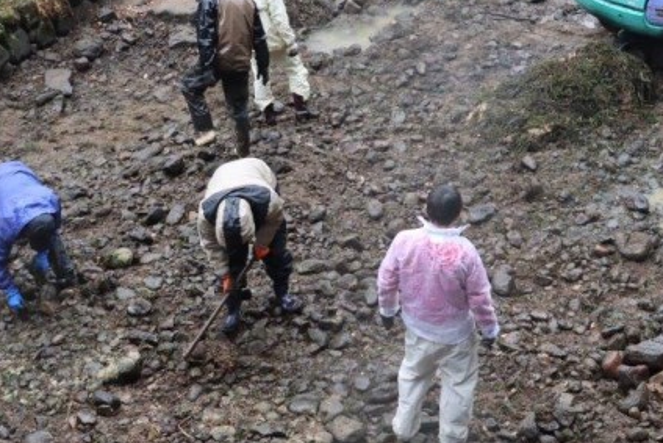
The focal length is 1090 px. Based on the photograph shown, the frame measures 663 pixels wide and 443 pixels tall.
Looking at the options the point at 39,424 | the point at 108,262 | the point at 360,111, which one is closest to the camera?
the point at 39,424

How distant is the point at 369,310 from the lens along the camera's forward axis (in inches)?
320

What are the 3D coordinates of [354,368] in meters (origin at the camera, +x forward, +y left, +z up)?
(7.64, -0.17, -1.02)

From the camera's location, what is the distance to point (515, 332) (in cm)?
782

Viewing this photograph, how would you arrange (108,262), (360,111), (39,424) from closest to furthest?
(39,424), (108,262), (360,111)

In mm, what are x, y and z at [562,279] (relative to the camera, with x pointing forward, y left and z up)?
(8416, -1804, -455)

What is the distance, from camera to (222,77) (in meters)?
9.72

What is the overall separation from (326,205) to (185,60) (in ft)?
11.1

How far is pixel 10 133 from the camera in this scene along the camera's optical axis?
1111cm

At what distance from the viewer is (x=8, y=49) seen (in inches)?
473

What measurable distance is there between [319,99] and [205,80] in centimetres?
159

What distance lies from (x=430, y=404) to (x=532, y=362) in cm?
81

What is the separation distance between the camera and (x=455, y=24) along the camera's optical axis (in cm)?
1245

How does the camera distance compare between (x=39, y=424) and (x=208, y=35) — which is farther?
(x=208, y=35)

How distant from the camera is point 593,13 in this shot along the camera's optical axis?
11.3m

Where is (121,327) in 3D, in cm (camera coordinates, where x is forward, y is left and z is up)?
(817, 150, -76)

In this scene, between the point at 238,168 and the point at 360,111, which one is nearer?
the point at 238,168

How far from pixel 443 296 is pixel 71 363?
297 cm

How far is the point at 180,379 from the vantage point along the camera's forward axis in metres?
7.65

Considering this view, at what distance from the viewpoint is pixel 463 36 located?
12090 millimetres

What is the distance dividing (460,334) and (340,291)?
6.73 feet

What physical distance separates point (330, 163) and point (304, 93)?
1.02 meters

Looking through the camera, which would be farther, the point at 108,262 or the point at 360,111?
the point at 360,111
